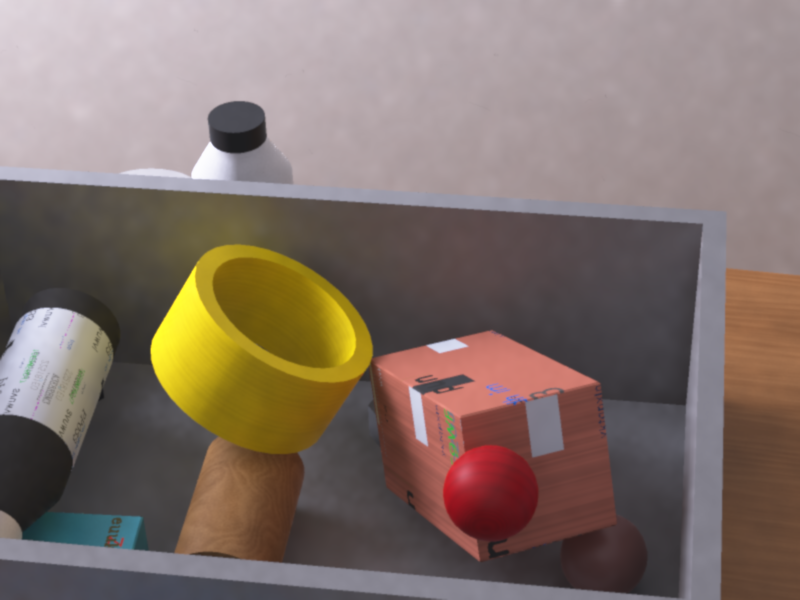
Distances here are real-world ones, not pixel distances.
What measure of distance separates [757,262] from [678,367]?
467 mm

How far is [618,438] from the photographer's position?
3.074 ft

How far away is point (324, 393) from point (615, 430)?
0.17 meters

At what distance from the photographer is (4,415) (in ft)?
2.77

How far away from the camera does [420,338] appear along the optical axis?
952 mm

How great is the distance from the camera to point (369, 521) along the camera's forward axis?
2.943 feet

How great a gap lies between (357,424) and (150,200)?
15.6 cm

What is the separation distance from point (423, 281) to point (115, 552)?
0.26 m

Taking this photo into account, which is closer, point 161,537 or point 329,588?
point 329,588

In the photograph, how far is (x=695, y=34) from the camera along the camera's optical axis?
1.27 meters

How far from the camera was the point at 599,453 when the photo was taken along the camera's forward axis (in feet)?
2.66

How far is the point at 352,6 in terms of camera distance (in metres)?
1.31

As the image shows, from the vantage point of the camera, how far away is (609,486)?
81.4cm

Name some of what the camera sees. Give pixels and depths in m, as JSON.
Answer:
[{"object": "ball", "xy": [605, 558], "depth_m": 0.829}]

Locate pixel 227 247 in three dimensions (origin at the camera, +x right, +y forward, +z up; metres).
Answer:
(-0.083, 0.892, 0.025)

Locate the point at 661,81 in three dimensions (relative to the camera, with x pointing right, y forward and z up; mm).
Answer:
(184, 1303, 154)

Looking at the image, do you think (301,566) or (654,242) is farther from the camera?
(654,242)

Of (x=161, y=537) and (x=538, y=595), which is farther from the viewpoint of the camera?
(x=161, y=537)
